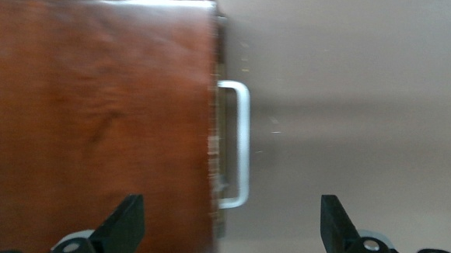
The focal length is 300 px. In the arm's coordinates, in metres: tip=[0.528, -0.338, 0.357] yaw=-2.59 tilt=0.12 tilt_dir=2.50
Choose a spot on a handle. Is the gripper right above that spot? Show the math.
Handle: pixel (242, 92)
Where the gripper would land: (235, 82)
Offset right in the picture ≈ 0.010 m
Offset up in the picture ≈ 0.005 m (as if seen from straight overhead; perspective puts the point's pixel below the landing spot)
Picture right, in the arm's axes = (cos(yaw), sin(yaw)) = (cos(-2.59), sin(-2.59)) = (-0.852, -0.524)
Picture up, in the arm's axes = (-sin(yaw), cos(yaw)) = (0.524, -0.852)
Move = offset right × picture right + offset up × picture up = 0.010 × (-0.852, -0.524) + 0.005 × (0.524, -0.852) = (-0.006, -0.010) m
New position = tip + move = (0.528, -0.338) + (-0.006, -0.010) = (0.522, -0.348) m
Distance to move = √((-0.006)² + (-0.010)²) = 0.012 m
Lined up (within 0.02 m)? 0.012 < 0.02, so yes
